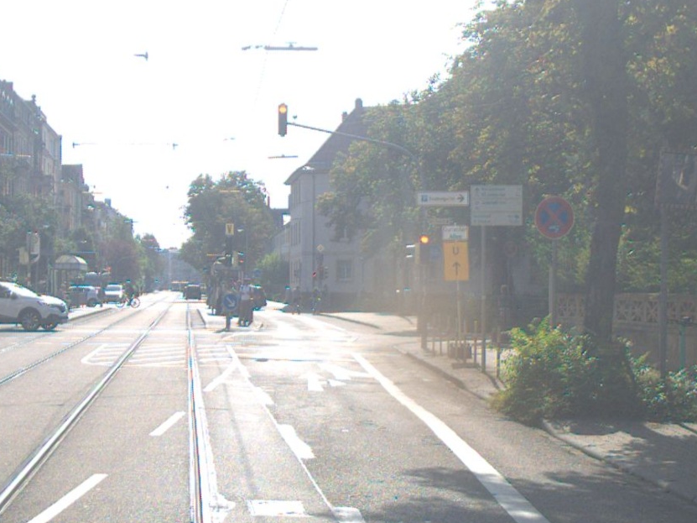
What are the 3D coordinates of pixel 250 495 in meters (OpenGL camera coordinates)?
(-0.73, -1.67, -10.05)

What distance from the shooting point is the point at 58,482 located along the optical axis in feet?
34.9

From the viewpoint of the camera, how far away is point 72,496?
32.1 ft

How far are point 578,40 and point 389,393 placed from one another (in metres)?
6.43

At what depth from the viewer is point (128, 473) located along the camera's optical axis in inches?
438

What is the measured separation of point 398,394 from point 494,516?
40.0 feet

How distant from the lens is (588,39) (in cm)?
1771

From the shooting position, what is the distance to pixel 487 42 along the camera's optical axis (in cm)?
4682

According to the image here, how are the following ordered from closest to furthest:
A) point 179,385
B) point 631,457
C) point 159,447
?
point 159,447
point 631,457
point 179,385

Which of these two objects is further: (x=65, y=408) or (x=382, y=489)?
(x=65, y=408)

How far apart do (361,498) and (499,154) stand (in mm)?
36547

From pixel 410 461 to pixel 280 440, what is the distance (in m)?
1.74

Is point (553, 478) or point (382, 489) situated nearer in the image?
point (382, 489)

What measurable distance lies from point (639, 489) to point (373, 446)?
10.2ft

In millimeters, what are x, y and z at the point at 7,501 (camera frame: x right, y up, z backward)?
(-2456, -1643, -9600)

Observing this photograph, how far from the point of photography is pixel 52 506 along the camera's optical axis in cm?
925

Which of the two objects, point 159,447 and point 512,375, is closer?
point 159,447

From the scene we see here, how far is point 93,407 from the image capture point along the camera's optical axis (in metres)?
17.1

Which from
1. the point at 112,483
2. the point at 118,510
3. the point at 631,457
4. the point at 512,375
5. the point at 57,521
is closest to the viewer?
the point at 57,521

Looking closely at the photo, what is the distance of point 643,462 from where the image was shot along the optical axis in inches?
531

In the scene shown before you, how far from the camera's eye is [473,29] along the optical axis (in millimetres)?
47234

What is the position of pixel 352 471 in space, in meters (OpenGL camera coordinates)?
(0.03, -1.74, -11.78)

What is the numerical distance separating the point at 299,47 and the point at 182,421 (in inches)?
1089
